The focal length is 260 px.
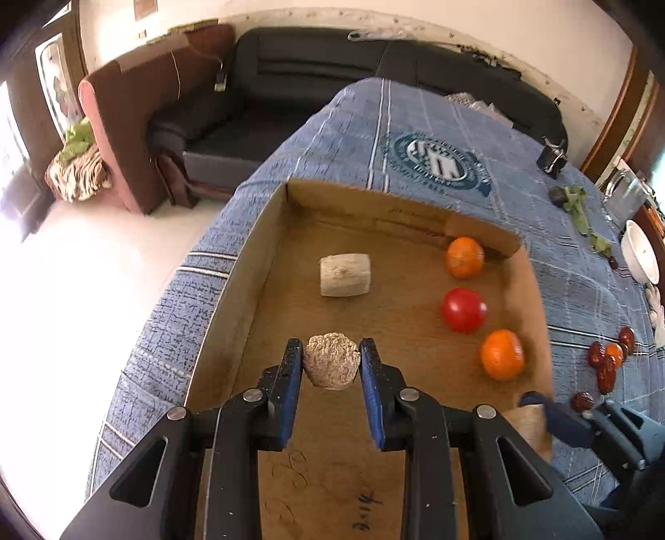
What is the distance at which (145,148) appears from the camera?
894 mm

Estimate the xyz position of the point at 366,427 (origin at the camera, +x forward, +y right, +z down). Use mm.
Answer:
(125, 20, 83)

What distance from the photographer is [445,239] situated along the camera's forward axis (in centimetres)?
18.8

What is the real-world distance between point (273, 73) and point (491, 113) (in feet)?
3.38

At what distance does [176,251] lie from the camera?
105.7 centimetres

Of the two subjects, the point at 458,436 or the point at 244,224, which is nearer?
the point at 458,436

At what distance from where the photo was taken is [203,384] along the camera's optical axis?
0.11m

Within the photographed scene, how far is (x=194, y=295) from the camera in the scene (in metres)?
0.15

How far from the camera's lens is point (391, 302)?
0.17 m

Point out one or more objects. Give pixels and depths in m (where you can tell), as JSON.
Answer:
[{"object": "small orange fruit", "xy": [614, 352]}, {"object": "shallow cardboard tray", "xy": [258, 233], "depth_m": 0.150}, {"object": "red tomato", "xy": [464, 310], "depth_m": 0.144}, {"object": "black clip", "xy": [553, 160]}, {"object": "white bowl", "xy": [642, 258]}, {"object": "sofa", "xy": [291, 83], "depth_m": 0.978}]

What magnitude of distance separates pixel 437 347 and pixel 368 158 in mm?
210

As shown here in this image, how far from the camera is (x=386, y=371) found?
9.3 cm

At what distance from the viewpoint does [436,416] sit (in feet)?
0.21

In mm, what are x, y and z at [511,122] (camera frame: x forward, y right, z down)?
(662, 699, -608)

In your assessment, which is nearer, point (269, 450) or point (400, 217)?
point (269, 450)

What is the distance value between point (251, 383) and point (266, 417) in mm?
68

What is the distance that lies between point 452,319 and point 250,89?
4.682 feet

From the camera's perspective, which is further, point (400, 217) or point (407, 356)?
point (400, 217)
